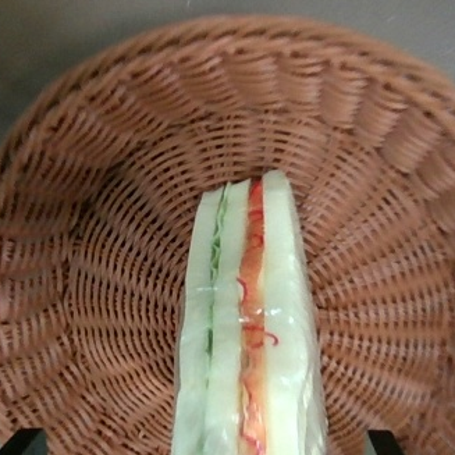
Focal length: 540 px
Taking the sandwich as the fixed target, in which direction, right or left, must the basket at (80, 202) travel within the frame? right
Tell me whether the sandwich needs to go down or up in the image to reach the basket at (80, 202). up
